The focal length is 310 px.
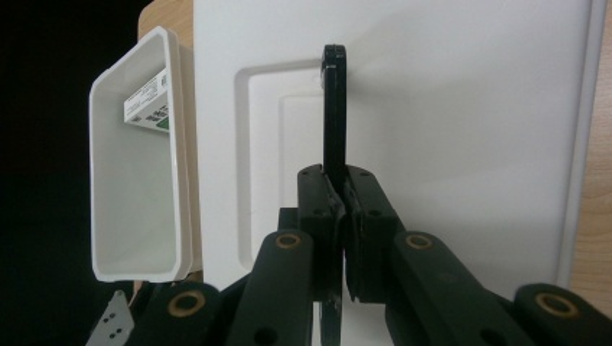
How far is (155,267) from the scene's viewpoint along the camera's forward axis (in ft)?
1.11

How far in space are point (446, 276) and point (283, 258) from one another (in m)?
0.03

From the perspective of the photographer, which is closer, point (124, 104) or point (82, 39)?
point (124, 104)

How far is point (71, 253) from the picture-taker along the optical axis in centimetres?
104.1

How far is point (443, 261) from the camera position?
0.06 m

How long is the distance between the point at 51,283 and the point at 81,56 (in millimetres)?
736

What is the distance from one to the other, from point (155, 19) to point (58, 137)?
28.95 inches

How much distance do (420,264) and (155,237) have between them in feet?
1.34

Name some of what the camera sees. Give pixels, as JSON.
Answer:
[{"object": "thin black handle", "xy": [334, 108]}]

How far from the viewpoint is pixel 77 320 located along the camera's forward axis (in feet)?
3.33

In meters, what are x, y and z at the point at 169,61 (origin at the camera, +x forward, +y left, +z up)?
(0.282, 0.123, 0.101)

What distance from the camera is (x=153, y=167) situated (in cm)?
42.5

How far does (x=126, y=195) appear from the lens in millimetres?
390

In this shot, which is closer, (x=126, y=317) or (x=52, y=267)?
(x=126, y=317)

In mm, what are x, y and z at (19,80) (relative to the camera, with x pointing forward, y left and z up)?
(935, 857, 278)

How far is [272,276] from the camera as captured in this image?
0.06 meters

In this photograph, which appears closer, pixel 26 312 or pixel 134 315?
pixel 134 315

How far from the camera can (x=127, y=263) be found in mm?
361
